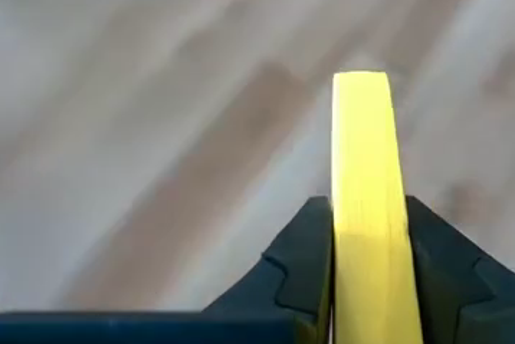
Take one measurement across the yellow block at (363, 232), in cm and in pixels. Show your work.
Actual span ≈ 1.4 cm
Edges: (335, 234), (408, 231)
Apparent span = √((408 - 335)² + (234 - 231)²) = 73 px
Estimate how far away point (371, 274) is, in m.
0.08
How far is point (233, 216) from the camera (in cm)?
25.9
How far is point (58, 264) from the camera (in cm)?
22.9
